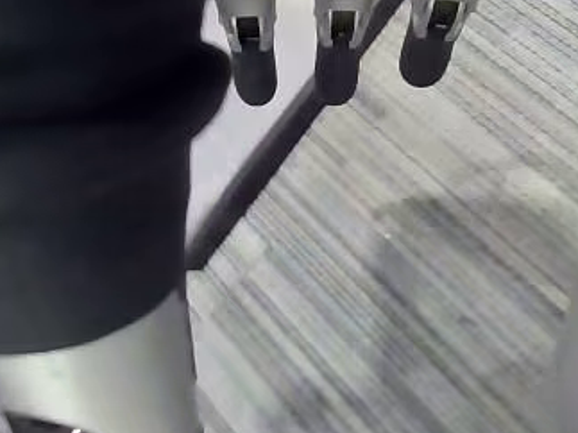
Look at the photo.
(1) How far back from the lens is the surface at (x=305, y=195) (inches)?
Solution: 27.4 in
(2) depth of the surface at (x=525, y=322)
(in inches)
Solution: 22.4 in
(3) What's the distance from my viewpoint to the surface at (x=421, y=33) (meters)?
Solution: 0.148 m
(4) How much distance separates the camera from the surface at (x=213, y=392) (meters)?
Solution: 0.727 m
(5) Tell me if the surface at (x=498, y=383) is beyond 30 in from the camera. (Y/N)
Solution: N
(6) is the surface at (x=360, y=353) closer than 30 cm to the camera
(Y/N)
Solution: N
